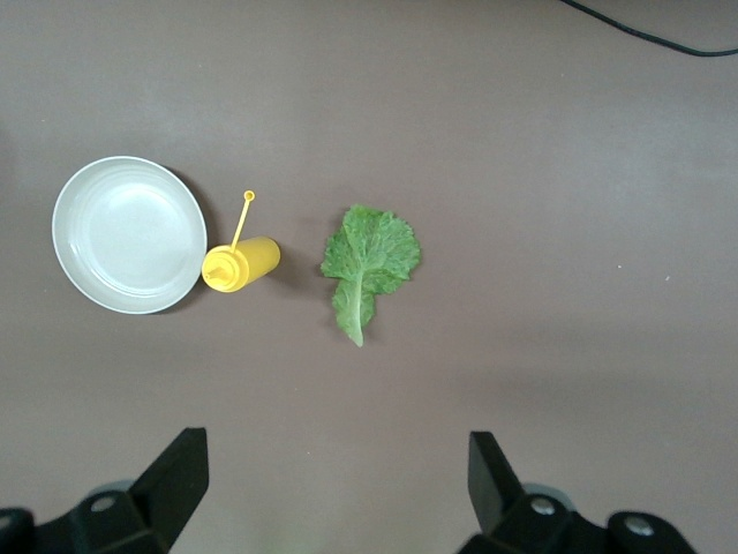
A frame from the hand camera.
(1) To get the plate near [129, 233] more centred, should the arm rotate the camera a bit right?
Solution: No.
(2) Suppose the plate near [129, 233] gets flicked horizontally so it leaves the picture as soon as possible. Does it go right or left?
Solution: Left.
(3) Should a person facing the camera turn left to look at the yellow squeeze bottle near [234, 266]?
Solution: No.
